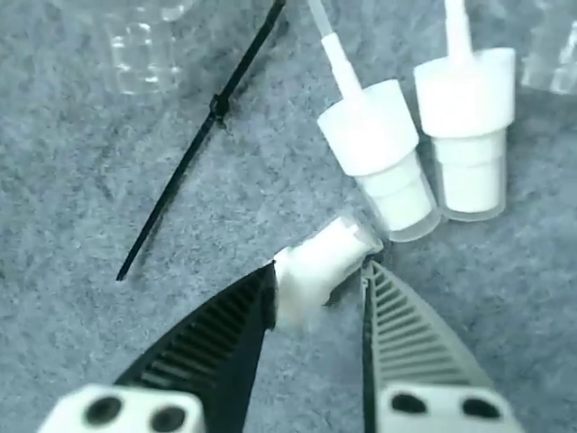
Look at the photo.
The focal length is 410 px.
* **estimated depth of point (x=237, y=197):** 13 centimeters
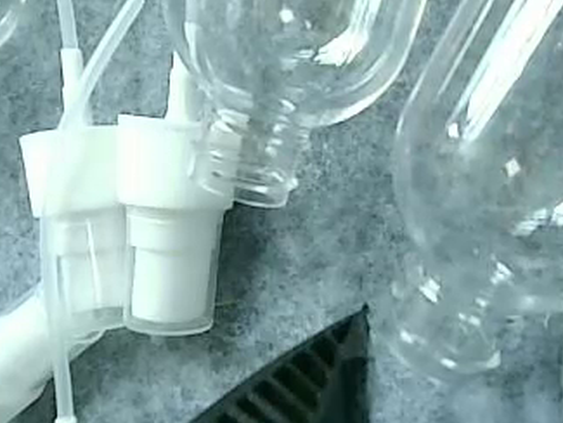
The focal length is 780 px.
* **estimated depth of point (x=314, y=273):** 14 centimeters
